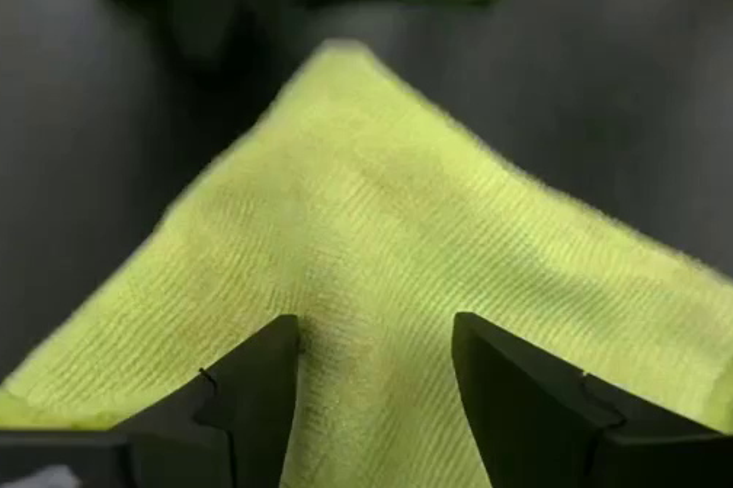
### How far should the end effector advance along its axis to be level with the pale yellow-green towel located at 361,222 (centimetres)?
Approx. 3.1cm.

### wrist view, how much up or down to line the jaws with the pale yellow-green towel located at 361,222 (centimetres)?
1.6cm up.

